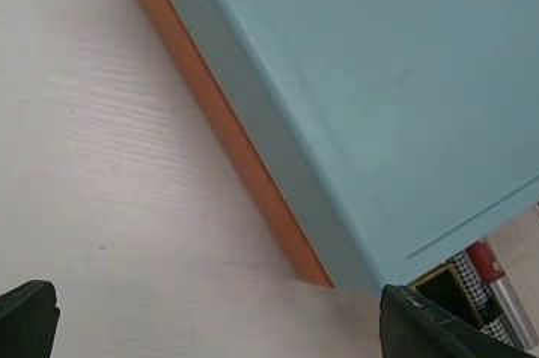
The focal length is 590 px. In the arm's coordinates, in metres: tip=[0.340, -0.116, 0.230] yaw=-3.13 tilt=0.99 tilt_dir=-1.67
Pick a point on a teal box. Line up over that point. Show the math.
Teal box: at (429, 44)
Going straight down, the gripper lands at: (172, 291)
Error right in the image ≈ 0.095 m
Error up in the image ≈ 0.101 m
Image right, in the arm's axes = (cos(yaw), sin(yaw)) = (cos(-3.13), sin(-3.13)) = (-1.000, -0.012)
Image up, in the arm's axes = (-sin(yaw), cos(yaw)) = (0.012, -1.000)
Move = error right × image right + error up × image up = 0.095 × (-1.000, -0.012) + 0.101 × (0.012, -1.000) = (-0.094, -0.102) m
New position = tip + move = (0.340, -0.116) + (-0.094, -0.102) = (0.246, -0.218) m
Distance to move = √((-0.094)² + (-0.102)²) = 0.139 m
Already lined up (within 0.02 m)? 0.139 ≥ 0.02, so no
